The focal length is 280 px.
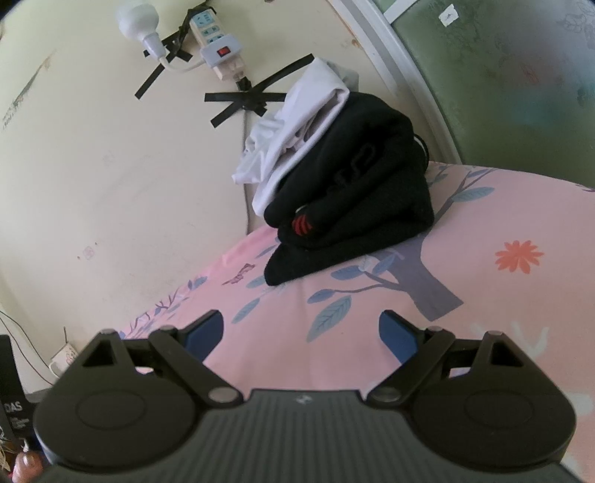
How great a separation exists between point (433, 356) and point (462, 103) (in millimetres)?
434

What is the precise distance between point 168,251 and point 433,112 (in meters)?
0.559

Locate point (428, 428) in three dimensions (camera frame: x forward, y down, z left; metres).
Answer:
(0.044, 0.036, -0.025)

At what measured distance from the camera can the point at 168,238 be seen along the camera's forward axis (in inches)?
18.80

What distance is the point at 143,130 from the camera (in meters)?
0.407

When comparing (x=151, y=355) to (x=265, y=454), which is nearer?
(x=265, y=454)

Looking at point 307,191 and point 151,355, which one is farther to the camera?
point 307,191

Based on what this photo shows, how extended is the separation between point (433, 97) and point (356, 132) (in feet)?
1.099

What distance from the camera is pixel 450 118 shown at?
39.2 cm

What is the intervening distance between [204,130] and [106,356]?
44.3 centimetres

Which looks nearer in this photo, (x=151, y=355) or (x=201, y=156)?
(x=151, y=355)

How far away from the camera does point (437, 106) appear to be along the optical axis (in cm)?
40.2

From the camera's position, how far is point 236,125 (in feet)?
1.395

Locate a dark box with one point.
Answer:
[11,401]

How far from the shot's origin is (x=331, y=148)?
8.08 inches

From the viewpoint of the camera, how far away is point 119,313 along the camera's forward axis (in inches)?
20.30

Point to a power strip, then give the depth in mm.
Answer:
(219, 41), 345 mm

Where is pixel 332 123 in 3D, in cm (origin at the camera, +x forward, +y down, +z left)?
(21.1, -10.6, -2.2)

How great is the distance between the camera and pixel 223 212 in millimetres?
475
